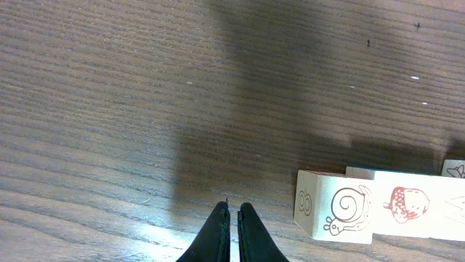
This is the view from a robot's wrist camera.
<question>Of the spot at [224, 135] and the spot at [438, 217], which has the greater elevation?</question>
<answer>spot at [438, 217]</answer>
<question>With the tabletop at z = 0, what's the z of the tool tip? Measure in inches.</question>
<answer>1.6</answer>
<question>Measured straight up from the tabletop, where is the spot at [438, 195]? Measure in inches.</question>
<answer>1.2</answer>
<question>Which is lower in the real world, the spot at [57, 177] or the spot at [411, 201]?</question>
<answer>spot at [57, 177]</answer>
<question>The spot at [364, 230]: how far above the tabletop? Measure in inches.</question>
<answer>1.2</answer>
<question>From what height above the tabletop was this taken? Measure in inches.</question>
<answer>5.5</answer>
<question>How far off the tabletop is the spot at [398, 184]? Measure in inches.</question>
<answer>1.2</answer>
